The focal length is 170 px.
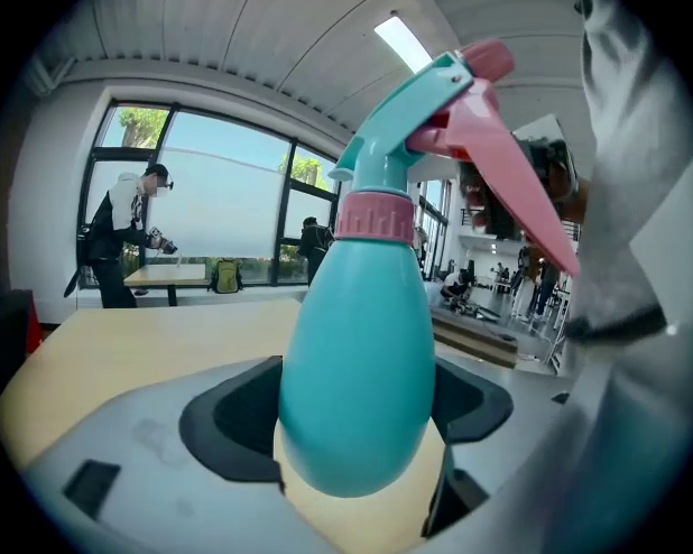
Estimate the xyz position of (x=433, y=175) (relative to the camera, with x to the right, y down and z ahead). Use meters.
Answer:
(1.581, -1.853, 2.612)

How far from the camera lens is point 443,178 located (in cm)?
250.8

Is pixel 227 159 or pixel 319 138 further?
pixel 319 138

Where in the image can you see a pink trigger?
(515,179)

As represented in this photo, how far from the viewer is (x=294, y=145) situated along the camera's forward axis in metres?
2.075

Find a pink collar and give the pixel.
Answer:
[375, 218]

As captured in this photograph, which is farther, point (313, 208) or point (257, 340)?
point (313, 208)

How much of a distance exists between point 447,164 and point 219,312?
3510mm

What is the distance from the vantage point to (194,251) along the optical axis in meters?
1.668

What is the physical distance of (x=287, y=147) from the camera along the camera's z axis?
2064mm

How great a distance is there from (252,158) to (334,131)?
4.018 ft

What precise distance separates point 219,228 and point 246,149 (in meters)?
1.100

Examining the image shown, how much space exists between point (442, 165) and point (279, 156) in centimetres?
267.5

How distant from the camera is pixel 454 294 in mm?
2979

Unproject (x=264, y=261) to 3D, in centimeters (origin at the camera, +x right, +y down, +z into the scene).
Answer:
(-118.7, -21.5, 230.9)

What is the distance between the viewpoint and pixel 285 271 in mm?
2533

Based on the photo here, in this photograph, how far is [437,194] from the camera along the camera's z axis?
18.460 ft

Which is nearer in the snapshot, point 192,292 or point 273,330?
point 273,330

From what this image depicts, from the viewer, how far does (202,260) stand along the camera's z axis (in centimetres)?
175.4
